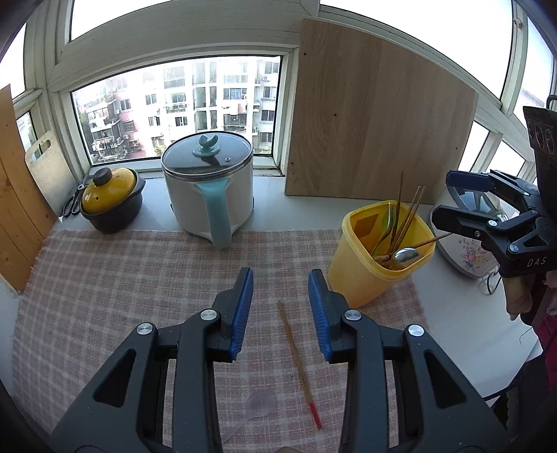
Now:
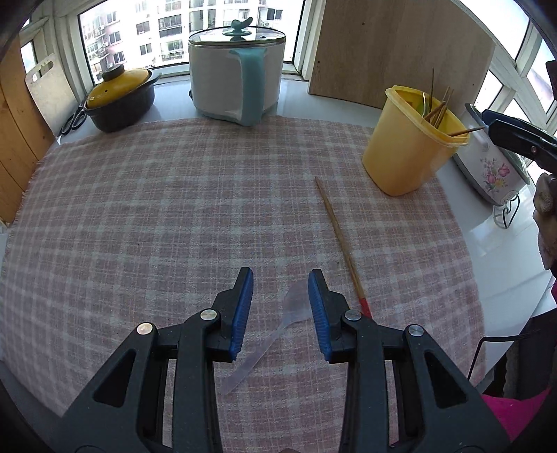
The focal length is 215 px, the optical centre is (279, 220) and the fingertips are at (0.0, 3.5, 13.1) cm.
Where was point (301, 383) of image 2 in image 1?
out of view
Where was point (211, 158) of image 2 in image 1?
[190, 281]
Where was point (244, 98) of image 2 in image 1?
[211, 228]
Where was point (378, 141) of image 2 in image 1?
[337, 266]
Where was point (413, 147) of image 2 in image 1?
[363, 281]
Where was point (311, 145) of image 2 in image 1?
[279, 264]
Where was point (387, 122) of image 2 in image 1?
[343, 253]
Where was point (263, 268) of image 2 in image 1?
[231, 379]
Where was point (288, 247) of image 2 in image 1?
[251, 364]
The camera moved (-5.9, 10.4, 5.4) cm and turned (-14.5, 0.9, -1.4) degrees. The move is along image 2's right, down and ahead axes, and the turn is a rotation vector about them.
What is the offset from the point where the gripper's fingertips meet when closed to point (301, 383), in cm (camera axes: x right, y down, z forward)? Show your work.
Match in image 1: out of view, so can't triangulate
Depth ~ 17.1 cm
Right of the camera ~ 2.3 cm
Down from the camera ~ 16.6 cm
Offset = (right, down, depth) - fingertips = (2.3, 16.6, 17.1) - (0.0, 3.5, 13.1) = (2.3, 13.1, 4.0) cm
Between the fingers? no
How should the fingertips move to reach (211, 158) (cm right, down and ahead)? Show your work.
Match in image 1: (190, 281)
Lens distortion: too large to triangulate
Depth ~ 29.6 cm
Right of the camera ~ -9.9 cm
Down from the camera ~ -9.0 cm
Offset = (right, down, depth) - fingertips = (-9.9, -9.0, 29.6) - (0.0, 3.5, 13.1) = (-9.9, -12.5, 16.5) cm
Between the fingers? no
